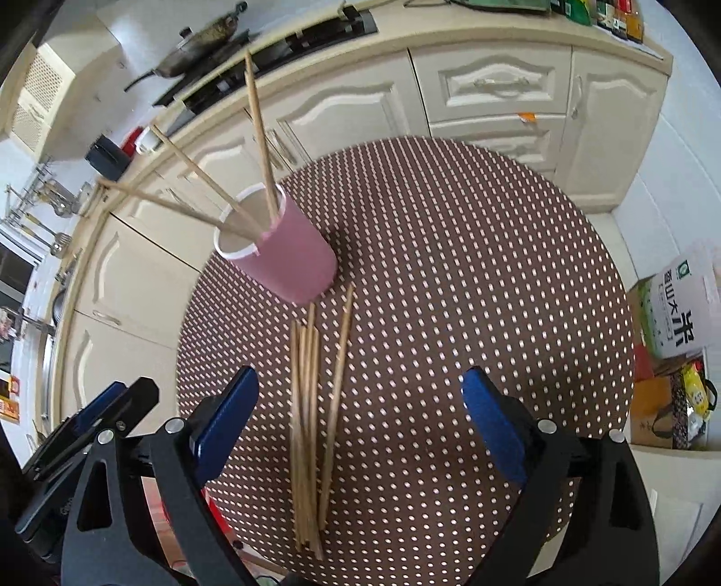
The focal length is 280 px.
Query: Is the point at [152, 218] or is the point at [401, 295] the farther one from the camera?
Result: the point at [152, 218]
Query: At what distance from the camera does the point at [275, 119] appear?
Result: approx. 55.4 cm
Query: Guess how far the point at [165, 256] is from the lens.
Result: approx. 104.3 cm
